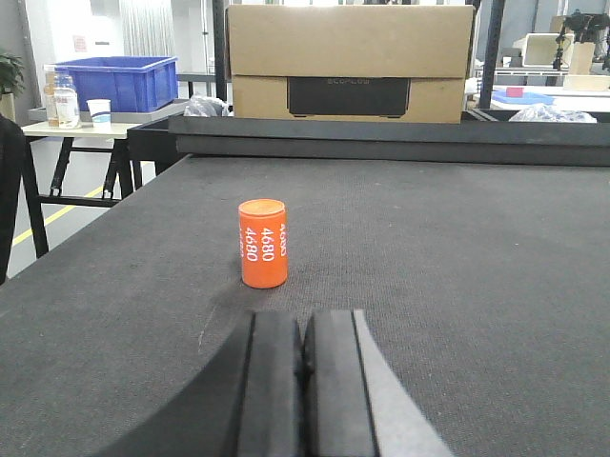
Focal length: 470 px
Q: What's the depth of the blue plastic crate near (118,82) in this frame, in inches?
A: 62.3 inches
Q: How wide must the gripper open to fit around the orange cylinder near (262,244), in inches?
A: 1.7 inches
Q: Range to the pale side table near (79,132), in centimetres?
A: 144.3 centimetres
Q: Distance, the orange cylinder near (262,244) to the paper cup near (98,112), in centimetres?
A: 125.2 centimetres
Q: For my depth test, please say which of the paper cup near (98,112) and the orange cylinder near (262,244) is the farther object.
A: the paper cup
